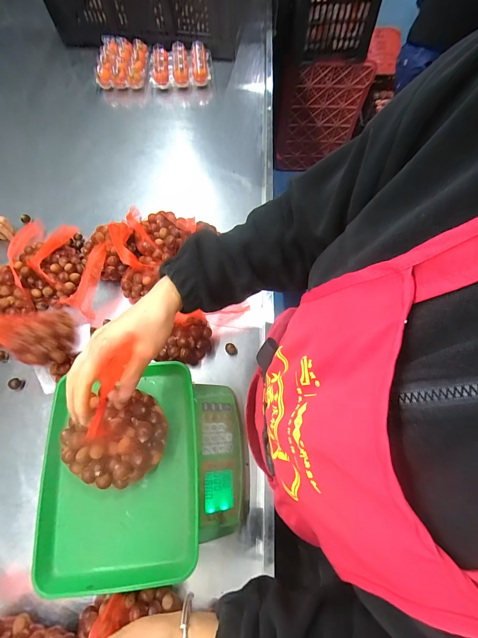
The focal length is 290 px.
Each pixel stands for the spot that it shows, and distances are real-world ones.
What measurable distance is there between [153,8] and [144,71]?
0.17 metres

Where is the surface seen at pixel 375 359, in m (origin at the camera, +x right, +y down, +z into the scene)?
(0.086, 0.026, 0.184)

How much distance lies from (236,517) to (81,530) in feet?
0.75

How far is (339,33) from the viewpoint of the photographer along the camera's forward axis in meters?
1.31

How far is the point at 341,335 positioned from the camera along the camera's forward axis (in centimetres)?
21.9

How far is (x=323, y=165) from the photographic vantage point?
317 mm

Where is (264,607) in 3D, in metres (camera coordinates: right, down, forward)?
(0.025, 0.283, 0.287)

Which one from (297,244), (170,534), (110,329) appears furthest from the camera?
(170,534)

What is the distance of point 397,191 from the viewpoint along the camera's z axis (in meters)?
0.20

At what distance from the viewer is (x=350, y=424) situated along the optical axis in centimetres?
18.3

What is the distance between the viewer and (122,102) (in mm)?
918

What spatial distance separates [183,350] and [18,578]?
0.45 meters

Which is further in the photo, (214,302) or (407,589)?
(214,302)

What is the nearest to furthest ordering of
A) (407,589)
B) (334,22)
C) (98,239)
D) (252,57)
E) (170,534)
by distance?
(407,589), (170,534), (98,239), (252,57), (334,22)

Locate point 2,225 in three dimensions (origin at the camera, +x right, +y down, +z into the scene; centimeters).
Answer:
(-54.3, -21.4, 67.0)

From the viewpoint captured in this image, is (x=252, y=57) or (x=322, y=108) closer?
(x=252, y=57)

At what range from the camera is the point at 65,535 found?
409 mm

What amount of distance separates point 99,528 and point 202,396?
231 mm

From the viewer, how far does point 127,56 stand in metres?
0.88

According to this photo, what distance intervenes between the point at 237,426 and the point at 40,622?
1.350 feet

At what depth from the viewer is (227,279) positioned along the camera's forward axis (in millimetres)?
363

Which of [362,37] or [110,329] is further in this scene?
[362,37]

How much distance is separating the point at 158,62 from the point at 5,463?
1089 mm
